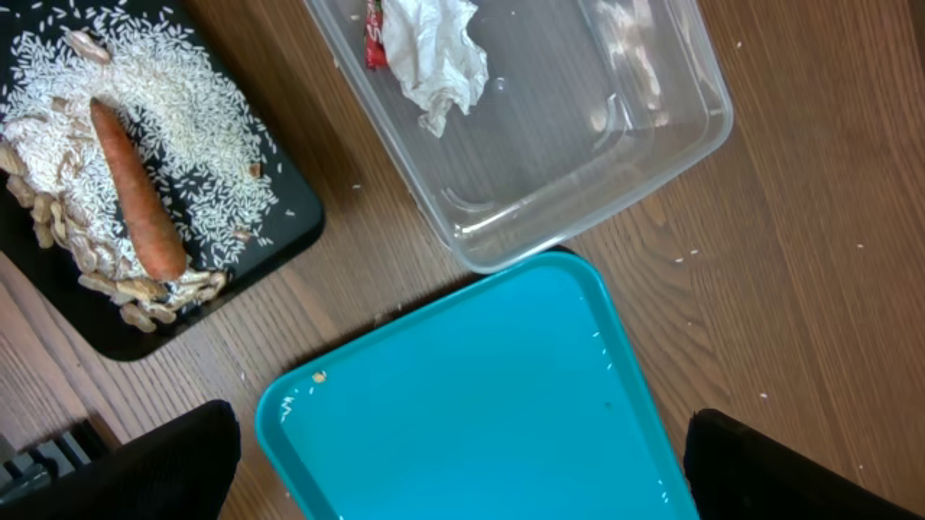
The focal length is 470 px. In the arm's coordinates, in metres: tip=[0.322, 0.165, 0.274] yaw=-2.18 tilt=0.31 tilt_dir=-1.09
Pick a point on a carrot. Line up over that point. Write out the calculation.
Carrot: at (152, 231)
Spot straight below the gripper: (410, 242)
Error right in the image ≈ -0.173 m
Error up in the image ≈ 0.012 m
Image right, in the arm's axes = (cos(yaw), sin(yaw)) = (cos(-2.18), sin(-2.18)) = (-0.572, -0.820)
Image up, in the arm's axes = (-sin(yaw), cos(yaw)) = (0.820, -0.572)
Move = error right × image right + error up × image up = -0.173 × (-0.572, -0.820) + 0.012 × (0.820, -0.572) = (0.109, 0.135) m
Goal = tip + move = (0.322, 0.165) + (0.109, 0.135) = (0.431, 0.300) m
Length of the move = √(0.109² + 0.135²) = 0.174 m
Lined up before moving (within 0.02 m)? 0.174 ≥ 0.02, so no
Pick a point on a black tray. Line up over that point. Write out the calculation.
Black tray: at (117, 340)
Spot straight below the gripper: (410, 242)
Error right in the image ≈ -0.212 m
Error up in the image ≈ -0.068 m
Image right, in the arm's axes = (cos(yaw), sin(yaw)) = (cos(-2.18), sin(-2.18)) = (-0.572, -0.820)
Image up, in the arm's axes = (-sin(yaw), cos(yaw)) = (0.820, -0.572)
Move = error right × image right + error up × image up = -0.212 × (-0.572, -0.820) + (-0.068) × (0.820, -0.572) = (0.066, 0.213) m
Goal = tip + move = (0.322, 0.165) + (0.066, 0.213) = (0.388, 0.378) m
Length of the move = √(0.066² + 0.213²) = 0.223 m
Lined up before moving (within 0.02 m)? 0.223 ≥ 0.02, so no
